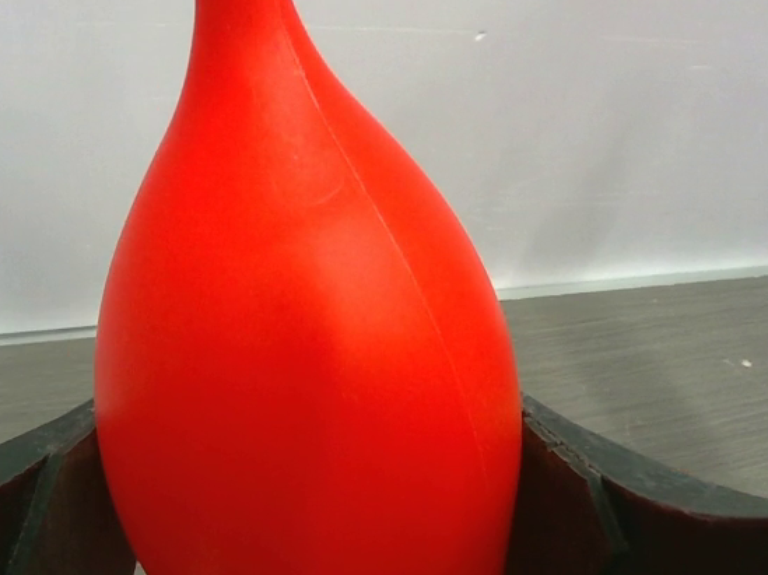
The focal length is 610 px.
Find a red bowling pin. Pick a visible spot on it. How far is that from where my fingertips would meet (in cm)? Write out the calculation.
Where the fingertips would meet: at (316, 388), depth ≈ 14.9 cm
Red bowling pin: at (308, 399), depth ≈ 7.1 cm
Forward = object depth - fingertip depth = 7.1 - 14.9 = -7.8 cm
Right of the fingertips ≈ 0.0 cm
Down from the fingertips ≈ -0.8 cm
Distance = sqrt(forward^2 + right^2 + down^2) = sqrt((-7.8)^2 + 0.0^2 + (-0.8)^2) = 7.8 cm
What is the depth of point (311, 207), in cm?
7.0
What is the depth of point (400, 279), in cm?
7.2
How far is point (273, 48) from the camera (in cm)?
7.0
